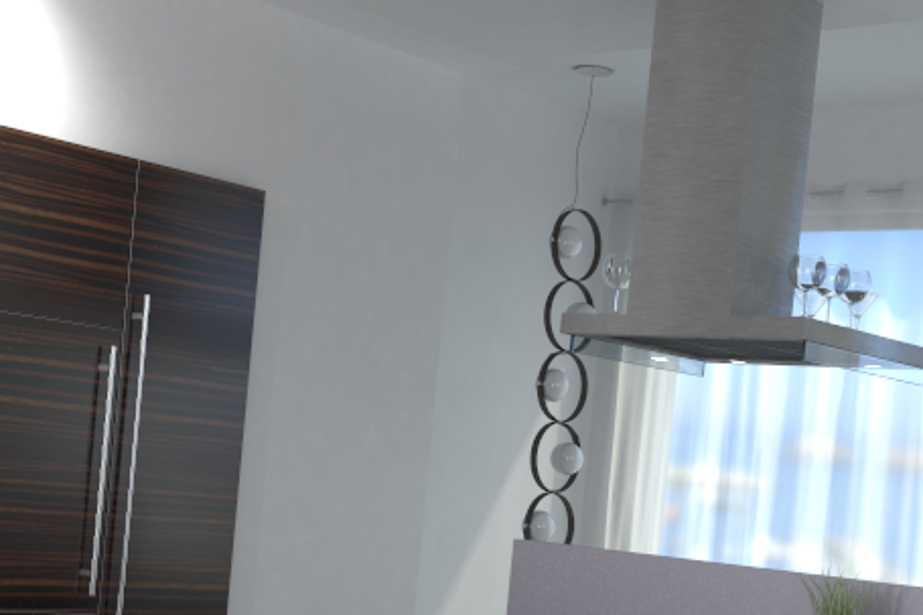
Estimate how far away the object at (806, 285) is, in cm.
588.0
